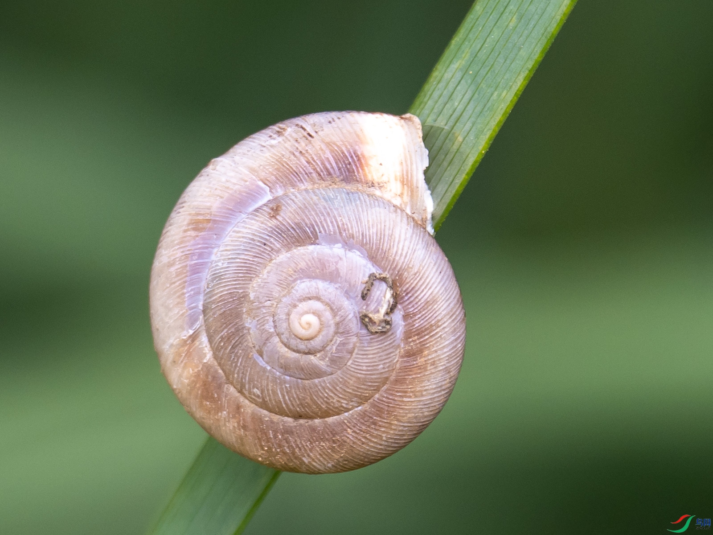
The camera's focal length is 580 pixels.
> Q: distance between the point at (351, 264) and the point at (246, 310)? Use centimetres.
0.4 cm
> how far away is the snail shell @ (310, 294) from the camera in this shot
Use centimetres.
1.8 cm
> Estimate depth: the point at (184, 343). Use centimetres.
2.0 cm
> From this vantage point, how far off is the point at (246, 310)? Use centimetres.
1.9 cm
